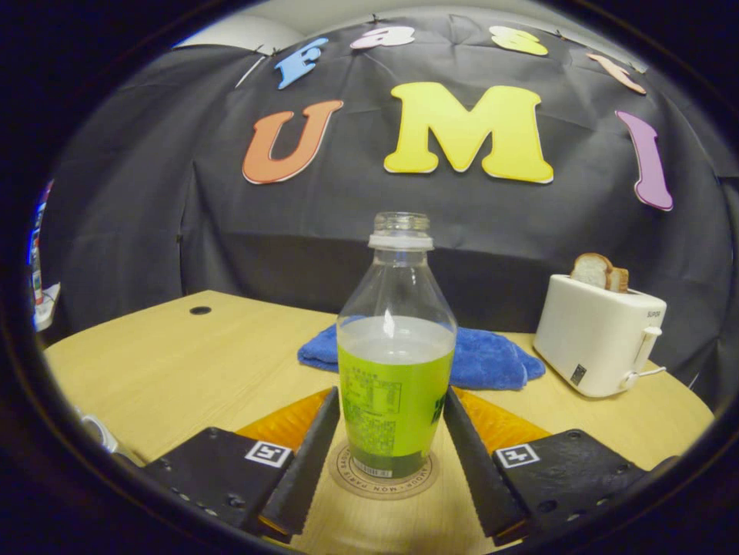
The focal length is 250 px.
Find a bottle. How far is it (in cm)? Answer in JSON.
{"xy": [395, 326], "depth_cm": 10.7}
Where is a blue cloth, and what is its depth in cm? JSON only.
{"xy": [494, 364], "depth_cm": 30.2}
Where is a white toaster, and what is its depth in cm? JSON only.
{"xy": [600, 324], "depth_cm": 23.3}
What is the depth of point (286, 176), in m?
0.553
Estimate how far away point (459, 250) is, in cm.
45.9
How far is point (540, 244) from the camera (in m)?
0.415
